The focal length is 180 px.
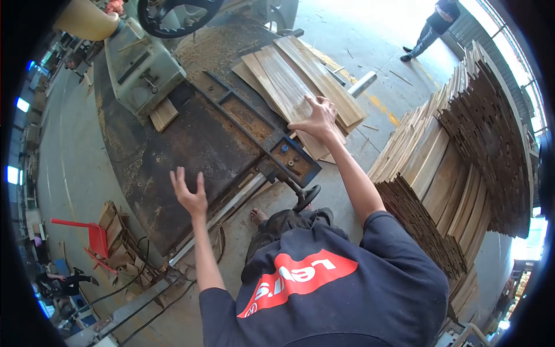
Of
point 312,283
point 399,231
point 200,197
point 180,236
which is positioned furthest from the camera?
point 180,236

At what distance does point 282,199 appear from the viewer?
139.5cm

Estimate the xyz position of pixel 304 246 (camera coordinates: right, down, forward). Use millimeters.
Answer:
(52, 151, 361)

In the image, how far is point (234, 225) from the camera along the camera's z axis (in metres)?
1.382

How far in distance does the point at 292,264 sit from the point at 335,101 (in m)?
0.531

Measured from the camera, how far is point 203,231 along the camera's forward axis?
0.462 meters

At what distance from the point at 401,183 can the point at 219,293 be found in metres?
0.842

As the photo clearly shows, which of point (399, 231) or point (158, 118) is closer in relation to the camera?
point (399, 231)

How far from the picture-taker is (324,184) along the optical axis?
142.8cm

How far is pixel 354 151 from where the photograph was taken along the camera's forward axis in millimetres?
1434

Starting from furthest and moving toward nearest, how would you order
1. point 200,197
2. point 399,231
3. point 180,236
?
point 180,236 → point 200,197 → point 399,231

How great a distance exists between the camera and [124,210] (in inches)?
51.27

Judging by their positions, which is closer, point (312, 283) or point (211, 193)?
point (312, 283)

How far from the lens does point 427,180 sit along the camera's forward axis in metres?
0.645

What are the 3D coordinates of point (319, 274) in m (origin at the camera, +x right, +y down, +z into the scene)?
(0.062, 0.156, 0.245)

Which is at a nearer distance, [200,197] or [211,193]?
[200,197]

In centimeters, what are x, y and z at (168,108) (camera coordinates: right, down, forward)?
(-44.4, -26.8, 56.6)

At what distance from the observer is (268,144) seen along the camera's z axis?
530 millimetres

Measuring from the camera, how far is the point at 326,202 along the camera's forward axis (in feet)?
4.804

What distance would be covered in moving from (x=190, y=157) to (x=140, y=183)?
0.839 feet

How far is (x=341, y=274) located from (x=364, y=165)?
4.907 feet

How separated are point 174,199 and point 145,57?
51.5 cm

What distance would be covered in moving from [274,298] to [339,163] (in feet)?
1.125
